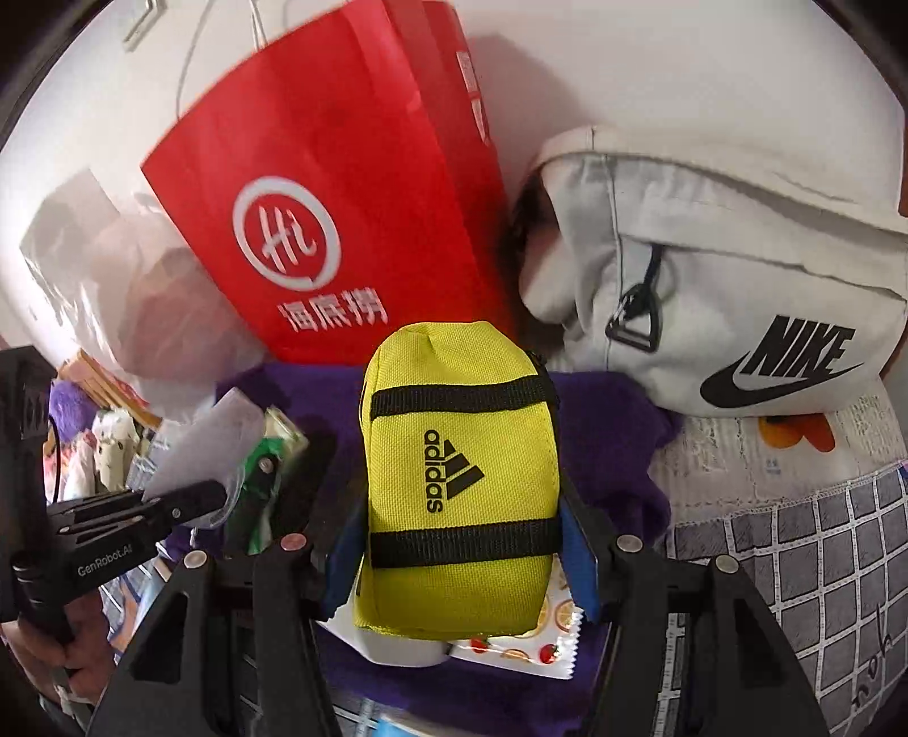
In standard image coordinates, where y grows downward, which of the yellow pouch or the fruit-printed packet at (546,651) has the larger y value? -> the fruit-printed packet
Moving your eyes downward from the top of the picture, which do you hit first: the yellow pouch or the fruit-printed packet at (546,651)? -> the yellow pouch
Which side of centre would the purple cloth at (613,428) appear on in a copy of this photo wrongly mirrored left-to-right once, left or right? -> left
